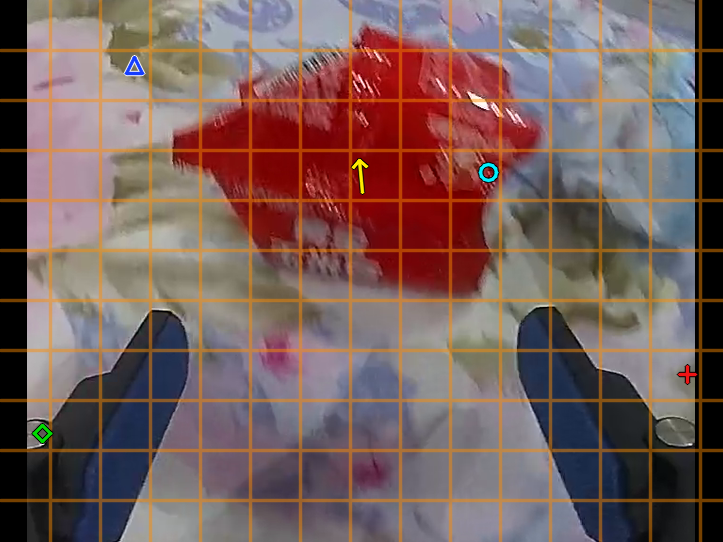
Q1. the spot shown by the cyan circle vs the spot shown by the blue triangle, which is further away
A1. It would be the spot shown by the blue triangle.

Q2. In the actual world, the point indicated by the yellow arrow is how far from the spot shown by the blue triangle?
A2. ~0.106 m

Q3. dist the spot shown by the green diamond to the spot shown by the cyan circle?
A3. Close to 0.099 m.

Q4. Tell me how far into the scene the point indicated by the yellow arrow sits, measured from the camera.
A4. The camera is 0.125 m from the point indicated by the yellow arrow.

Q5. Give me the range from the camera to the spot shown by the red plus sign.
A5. Close to 0.161 m.

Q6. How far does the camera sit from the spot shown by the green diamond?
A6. Approximately 0.076 m.

